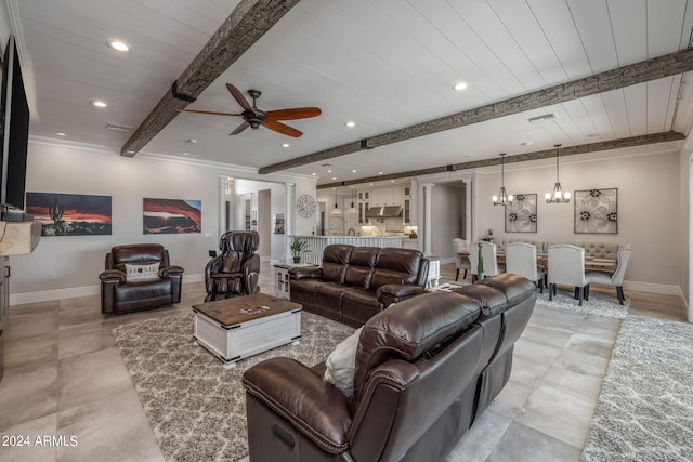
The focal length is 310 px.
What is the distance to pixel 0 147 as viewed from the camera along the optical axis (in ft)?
5.56

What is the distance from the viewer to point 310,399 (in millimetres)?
1205

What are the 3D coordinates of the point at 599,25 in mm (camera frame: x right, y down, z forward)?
(1925, -1567, 2324)

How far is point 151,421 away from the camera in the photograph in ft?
6.59

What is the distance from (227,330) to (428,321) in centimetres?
221

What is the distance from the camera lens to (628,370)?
272 centimetres

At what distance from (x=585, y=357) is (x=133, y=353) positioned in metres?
4.48

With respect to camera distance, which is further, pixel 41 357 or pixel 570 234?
pixel 570 234

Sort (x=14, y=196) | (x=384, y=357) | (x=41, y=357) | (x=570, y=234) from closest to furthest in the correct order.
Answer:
(x=384, y=357) → (x=14, y=196) → (x=41, y=357) → (x=570, y=234)

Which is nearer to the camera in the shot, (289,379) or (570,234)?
(289,379)

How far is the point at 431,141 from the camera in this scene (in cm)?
552

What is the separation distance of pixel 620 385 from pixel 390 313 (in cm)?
264

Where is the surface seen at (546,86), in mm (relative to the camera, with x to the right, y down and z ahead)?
(2186, -1588, 3340)

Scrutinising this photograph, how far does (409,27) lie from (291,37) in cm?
93

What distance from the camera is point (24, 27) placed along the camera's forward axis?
229cm

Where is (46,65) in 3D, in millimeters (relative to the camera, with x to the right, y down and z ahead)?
(-2788, -1537, 2832)

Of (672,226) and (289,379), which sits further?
(672,226)

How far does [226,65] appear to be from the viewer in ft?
8.22

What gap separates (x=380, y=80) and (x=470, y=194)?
571 cm

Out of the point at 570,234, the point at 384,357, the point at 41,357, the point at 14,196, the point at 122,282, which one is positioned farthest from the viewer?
the point at 570,234

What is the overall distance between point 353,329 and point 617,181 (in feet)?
20.5

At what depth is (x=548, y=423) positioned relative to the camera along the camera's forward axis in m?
2.03

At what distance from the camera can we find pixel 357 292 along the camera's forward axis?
12.6 feet
